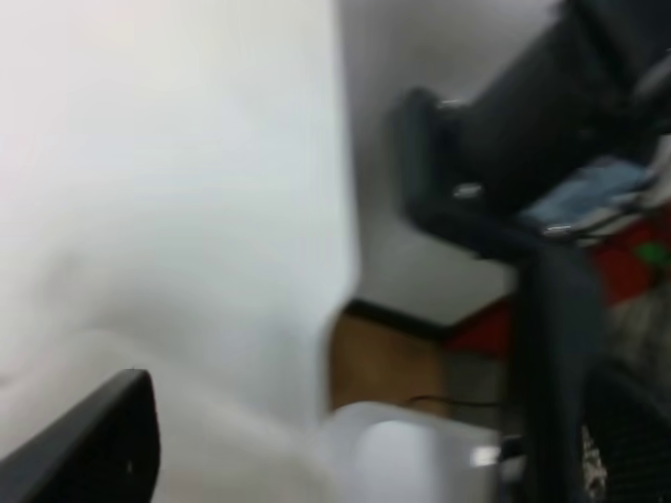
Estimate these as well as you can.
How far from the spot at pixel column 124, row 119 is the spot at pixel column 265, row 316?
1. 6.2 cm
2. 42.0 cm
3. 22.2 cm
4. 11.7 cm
4
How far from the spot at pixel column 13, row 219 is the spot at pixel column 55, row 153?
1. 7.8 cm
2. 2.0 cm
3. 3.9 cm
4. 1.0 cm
3
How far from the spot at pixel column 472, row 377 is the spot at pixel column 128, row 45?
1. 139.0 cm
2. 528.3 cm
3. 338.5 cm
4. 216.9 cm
1
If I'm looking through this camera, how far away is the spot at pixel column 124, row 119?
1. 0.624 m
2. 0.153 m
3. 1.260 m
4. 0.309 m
4
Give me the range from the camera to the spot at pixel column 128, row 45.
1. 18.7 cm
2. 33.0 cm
2
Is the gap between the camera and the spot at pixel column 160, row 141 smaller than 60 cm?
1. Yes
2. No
1
